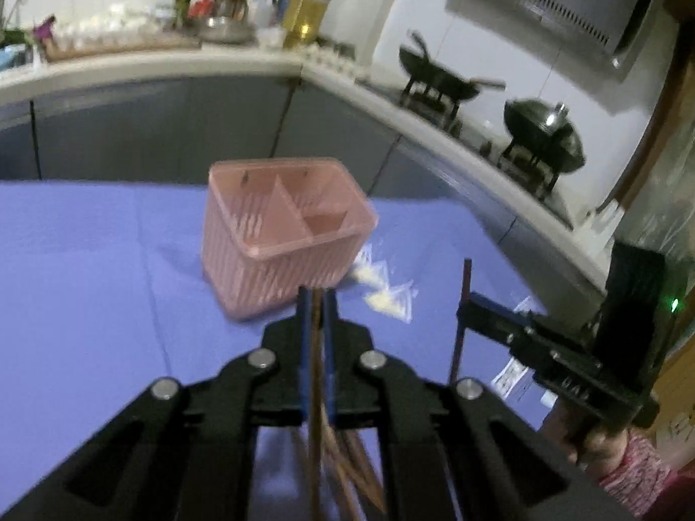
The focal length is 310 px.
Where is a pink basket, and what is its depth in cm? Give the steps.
Pixel: (285, 225)
Endpoints: (203, 241), (370, 232)
Apparent span = √((370 - 203)² + (241 - 232)²) = 167 px
Actual span ≈ 16.7 cm
Distance from the camera = focal length · actual span / apparent span = 310 · 16.7 / 167 = 31.0 cm
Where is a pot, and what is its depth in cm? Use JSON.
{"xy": [537, 125], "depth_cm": 62.6}
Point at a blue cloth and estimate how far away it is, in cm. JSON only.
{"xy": [73, 295], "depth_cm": 22.9}
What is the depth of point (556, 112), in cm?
64.9
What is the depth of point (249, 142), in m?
0.910
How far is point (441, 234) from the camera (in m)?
0.575
